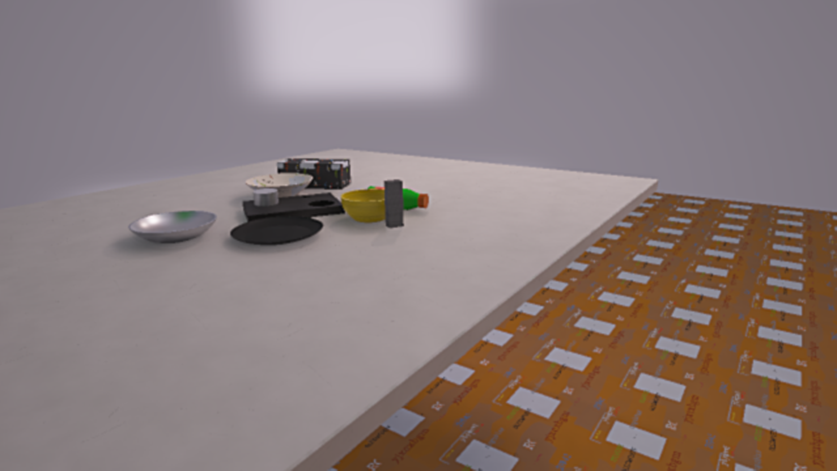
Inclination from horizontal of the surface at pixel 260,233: 2°
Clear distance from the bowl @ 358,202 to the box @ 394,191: 0.3 inches
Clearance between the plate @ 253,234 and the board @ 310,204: 0.6 inches
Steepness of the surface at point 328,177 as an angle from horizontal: 90°
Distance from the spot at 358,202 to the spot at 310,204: 6.6 inches
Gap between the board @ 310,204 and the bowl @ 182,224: 2.3 inches
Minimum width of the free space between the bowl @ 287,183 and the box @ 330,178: 0.7 inches
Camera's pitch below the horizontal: 18°
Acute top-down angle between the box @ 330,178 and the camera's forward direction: 78°
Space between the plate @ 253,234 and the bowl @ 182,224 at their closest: 1.3 inches
